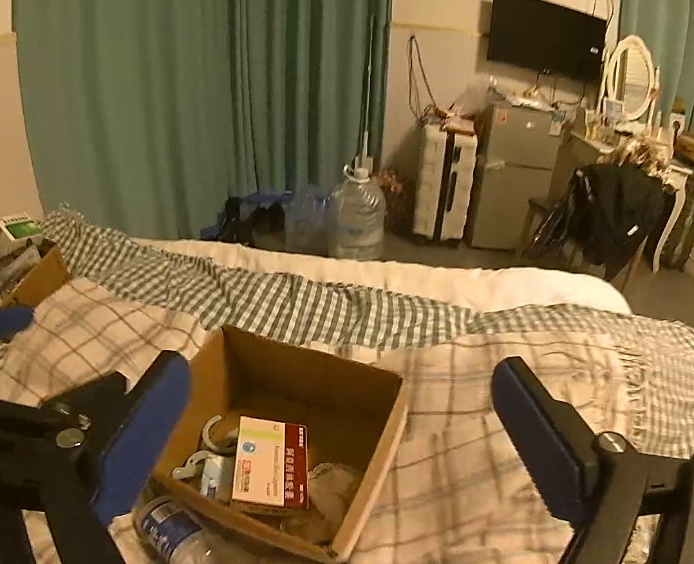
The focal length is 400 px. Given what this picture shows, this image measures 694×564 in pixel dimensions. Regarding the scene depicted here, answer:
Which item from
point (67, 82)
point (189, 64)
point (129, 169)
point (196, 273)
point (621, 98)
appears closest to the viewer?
point (196, 273)

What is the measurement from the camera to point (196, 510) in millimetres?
344

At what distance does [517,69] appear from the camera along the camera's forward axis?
1882 mm

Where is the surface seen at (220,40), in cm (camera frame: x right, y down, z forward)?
(-71.6, -134.1, 185.3)

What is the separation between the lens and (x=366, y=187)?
1.813m

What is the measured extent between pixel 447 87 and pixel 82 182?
6.263 ft

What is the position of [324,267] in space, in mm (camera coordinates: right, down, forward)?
(-47, -30, 837)

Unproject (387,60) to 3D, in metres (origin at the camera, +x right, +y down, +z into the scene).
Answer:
(0.237, -1.246, 1.996)

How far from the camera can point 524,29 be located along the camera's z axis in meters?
1.707

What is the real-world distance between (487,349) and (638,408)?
227mm

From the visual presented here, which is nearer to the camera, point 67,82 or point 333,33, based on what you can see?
point 67,82

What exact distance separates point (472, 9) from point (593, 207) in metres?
1.372

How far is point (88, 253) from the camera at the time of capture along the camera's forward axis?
0.709m

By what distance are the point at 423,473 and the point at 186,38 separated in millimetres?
1916

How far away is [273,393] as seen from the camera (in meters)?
0.485

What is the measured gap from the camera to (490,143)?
1800 millimetres

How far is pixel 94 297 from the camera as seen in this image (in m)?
0.523

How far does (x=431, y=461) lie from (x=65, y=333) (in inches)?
19.29

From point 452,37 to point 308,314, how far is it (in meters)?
1.985

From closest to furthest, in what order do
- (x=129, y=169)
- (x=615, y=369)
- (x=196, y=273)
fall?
(x=615, y=369)
(x=196, y=273)
(x=129, y=169)

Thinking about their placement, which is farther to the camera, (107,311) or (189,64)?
(189,64)

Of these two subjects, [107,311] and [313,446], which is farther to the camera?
[107,311]

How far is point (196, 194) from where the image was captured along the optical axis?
193.4 cm
